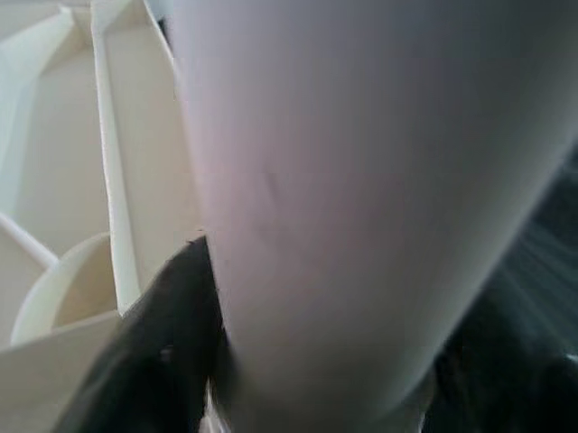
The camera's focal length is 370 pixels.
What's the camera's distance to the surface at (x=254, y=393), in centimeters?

Around 6.2 cm.

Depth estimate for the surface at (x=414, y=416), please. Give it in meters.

Around 0.064 m.

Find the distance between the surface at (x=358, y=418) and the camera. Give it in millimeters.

Around 61 mm.

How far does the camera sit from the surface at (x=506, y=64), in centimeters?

Around 4.6 cm.

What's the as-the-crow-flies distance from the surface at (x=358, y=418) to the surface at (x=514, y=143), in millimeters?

Around 50 mm.

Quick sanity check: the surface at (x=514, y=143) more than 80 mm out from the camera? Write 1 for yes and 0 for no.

0

